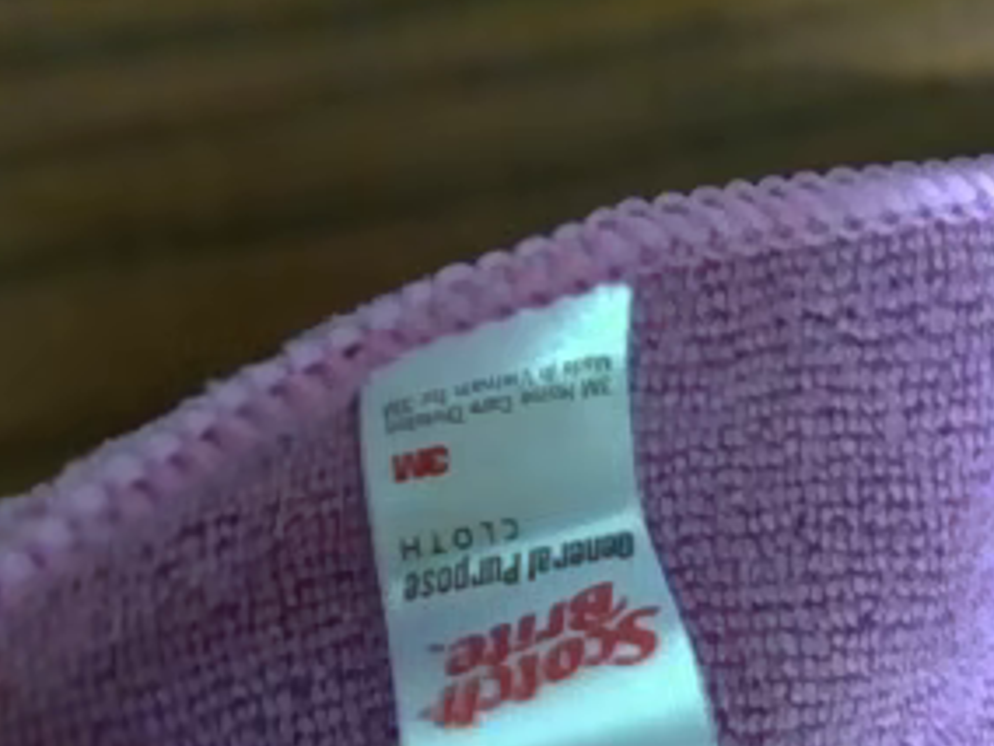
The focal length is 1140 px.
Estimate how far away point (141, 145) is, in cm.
7.9
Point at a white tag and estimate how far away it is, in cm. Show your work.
Location: (544, 656)
Endpoints: (379, 577), (644, 526)
Size in pixels = √((644 - 379)² + (577 - 526)²) = 270 px
Real size ≈ 2.3 cm
Distance from the camera = focal length × real size / size in pixels = 1140 × 2.3 / 270 = 9.7 cm
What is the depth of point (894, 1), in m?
0.090
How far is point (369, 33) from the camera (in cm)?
8.1
